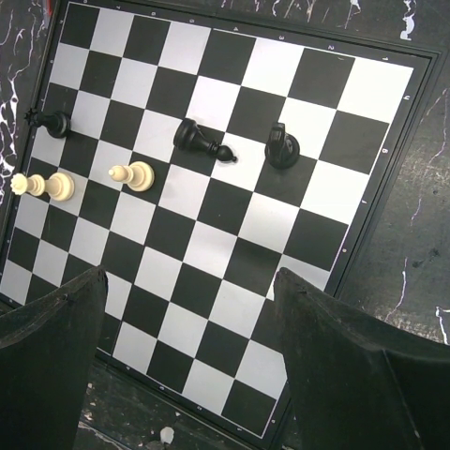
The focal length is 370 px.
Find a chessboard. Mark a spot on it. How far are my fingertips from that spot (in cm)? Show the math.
Where the fingertips would meet: pixel (188, 277), depth ≈ 14.9 cm
Chessboard: pixel (192, 248), depth ≈ 29.4 cm
Forward = object depth - fingertip depth = 29.4 - 14.9 = 14.5 cm
Right of the fingertips ≈ 0.2 cm
Down from the fingertips ≈ -0.4 cm
Straight-line distance = sqrt(forward^2 + right^2 + down^2) = sqrt(14.5^2 + 0.2^2 + (-0.4)^2) = 14.5 cm
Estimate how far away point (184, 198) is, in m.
0.294
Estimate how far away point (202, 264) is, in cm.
29.2
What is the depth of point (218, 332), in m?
0.291
